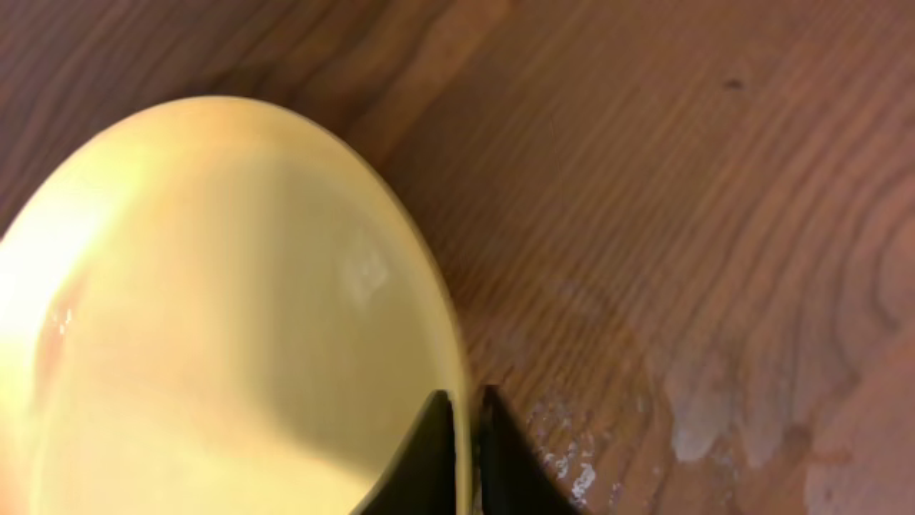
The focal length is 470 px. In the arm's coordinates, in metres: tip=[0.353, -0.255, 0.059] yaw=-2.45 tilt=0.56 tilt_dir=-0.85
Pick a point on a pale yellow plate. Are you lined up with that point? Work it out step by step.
Pale yellow plate: at (230, 349)
Where the gripper would land: (457, 381)
Error right in the image ≈ -0.068 m
Error up in the image ≈ 0.012 m
Image right, in the arm's axes = (cos(yaw), sin(yaw)) = (cos(-2.45), sin(-2.45)) = (-0.770, -0.638)
Image up, in the arm's axes = (-sin(yaw), cos(yaw)) = (0.638, -0.770)
Move = error right · image right + error up · image up = -0.068 · (-0.770, -0.638) + 0.012 · (0.638, -0.770) = (0.060, 0.034) m
Goal = tip + move = (0.353, -0.255) + (0.060, 0.034) = (0.413, -0.221) m
Length of the move = √(0.060² + 0.034²) = 0.069 m
Lined up (within 0.02 m)? 0.069 ≥ 0.02, so no
